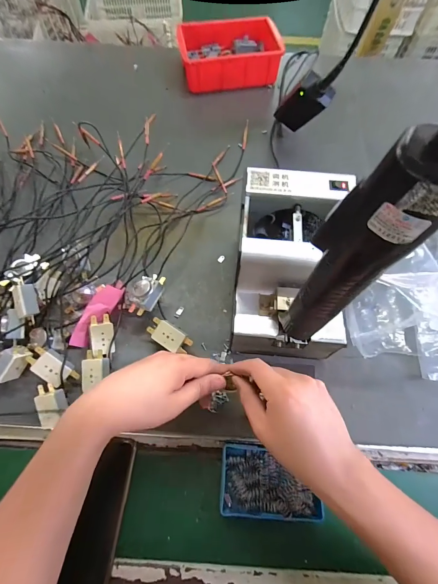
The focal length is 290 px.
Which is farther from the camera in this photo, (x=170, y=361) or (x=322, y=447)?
(x=170, y=361)

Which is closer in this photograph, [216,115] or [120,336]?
[120,336]

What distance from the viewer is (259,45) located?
63.1 centimetres

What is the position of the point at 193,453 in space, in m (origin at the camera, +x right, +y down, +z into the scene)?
(-0.031, 0.202, 0.367)

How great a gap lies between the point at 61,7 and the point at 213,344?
7.559ft

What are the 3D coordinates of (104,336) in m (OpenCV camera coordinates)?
(-0.143, 0.056, 0.366)

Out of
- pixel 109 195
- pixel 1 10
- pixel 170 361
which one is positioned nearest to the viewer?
pixel 170 361

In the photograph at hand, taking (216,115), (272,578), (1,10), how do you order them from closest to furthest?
1. (272,578)
2. (216,115)
3. (1,10)

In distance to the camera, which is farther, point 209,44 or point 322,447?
point 209,44

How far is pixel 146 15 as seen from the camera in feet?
5.755

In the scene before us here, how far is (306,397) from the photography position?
0.253 meters

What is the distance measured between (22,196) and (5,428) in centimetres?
35.2

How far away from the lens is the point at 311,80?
42.3cm

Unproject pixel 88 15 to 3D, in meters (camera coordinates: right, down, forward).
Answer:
(-0.742, -1.576, 1.667)

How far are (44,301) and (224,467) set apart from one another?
30.1cm

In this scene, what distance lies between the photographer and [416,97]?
654 mm

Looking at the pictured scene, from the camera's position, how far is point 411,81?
2.135 feet

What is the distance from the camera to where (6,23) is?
1.526 metres

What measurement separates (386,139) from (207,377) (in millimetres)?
760

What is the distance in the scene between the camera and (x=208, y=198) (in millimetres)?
490

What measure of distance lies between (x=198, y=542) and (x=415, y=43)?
83.30 inches

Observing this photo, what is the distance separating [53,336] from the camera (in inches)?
14.31

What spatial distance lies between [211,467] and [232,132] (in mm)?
592
